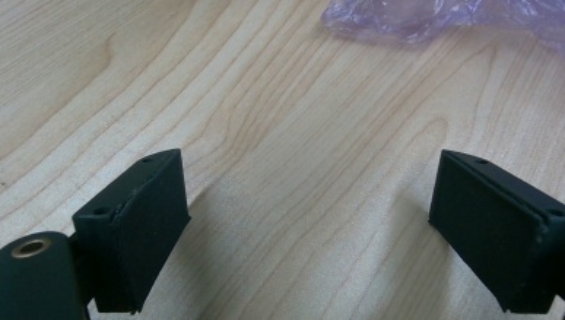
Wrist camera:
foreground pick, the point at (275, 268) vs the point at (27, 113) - The point at (275, 268)
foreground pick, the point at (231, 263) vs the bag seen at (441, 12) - The point at (231, 263)
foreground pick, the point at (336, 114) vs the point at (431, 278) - The point at (431, 278)
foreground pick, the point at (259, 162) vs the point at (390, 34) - The point at (259, 162)
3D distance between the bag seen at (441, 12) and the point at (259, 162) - 11 cm
